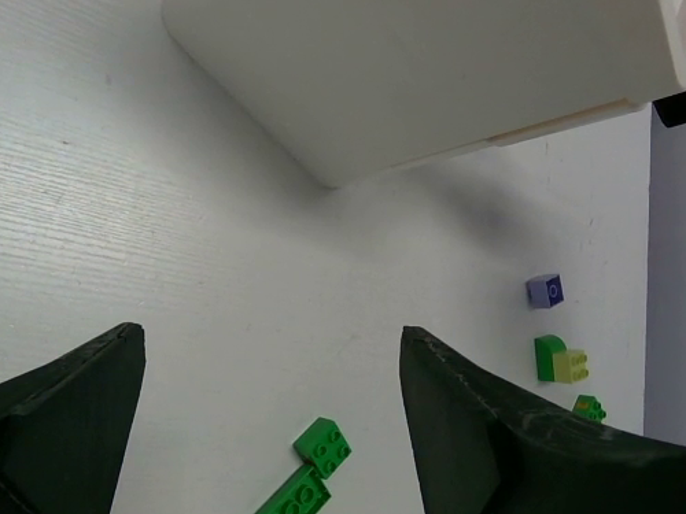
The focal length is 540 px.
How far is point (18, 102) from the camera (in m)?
0.31
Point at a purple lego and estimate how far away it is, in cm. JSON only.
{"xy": [543, 288], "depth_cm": 58.3}
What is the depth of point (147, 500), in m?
0.34
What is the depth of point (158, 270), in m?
0.36
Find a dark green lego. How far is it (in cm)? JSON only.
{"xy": [321, 446], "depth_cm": 40.0}
